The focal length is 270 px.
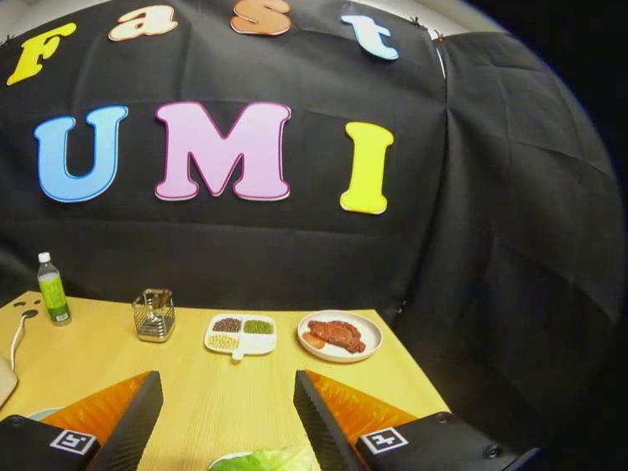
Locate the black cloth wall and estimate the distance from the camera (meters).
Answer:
(227, 261), 0.754 meters

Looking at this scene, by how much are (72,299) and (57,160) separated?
529mm

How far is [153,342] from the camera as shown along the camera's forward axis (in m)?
0.487

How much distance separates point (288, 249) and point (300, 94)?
535mm

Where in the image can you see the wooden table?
[210, 405]

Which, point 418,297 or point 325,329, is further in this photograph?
point 418,297

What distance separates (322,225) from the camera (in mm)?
821

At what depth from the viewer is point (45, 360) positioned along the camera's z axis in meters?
0.308

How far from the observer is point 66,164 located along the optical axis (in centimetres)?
54.4

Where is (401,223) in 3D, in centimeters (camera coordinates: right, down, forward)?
(30.6, -5.1, 92.2)

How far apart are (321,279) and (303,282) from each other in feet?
0.192

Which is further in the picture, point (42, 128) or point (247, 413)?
point (42, 128)

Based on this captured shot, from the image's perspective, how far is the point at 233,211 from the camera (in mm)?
732

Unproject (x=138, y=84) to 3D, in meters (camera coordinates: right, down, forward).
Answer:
(-0.453, -0.535, 0.566)

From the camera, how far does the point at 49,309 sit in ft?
1.398

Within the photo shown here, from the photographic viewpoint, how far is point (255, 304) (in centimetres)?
80.5

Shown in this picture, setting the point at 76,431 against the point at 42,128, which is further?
the point at 42,128

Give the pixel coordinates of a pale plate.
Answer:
(44, 412)

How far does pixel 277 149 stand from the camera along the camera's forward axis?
730 mm

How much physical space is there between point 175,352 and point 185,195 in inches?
18.43
